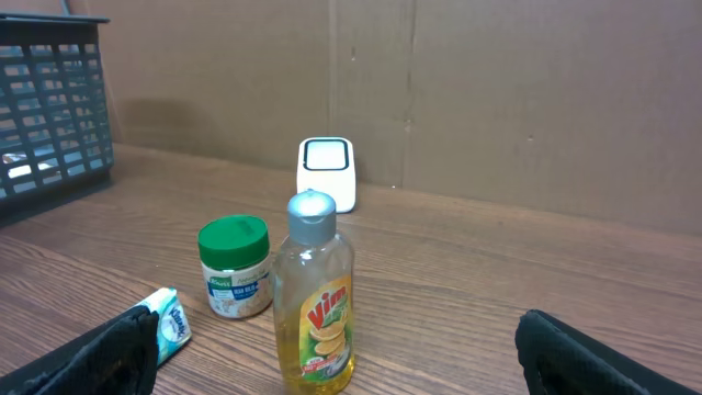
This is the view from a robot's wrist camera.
Is the arm lined up on the yellow dish-soap bottle at pixel (315,296), give or take 0.047 metres? True or false? False.
How far must you still advance to be level with the yellow dish-soap bottle at pixel (315,296)? Report lengths in metres. 0.111 metres.
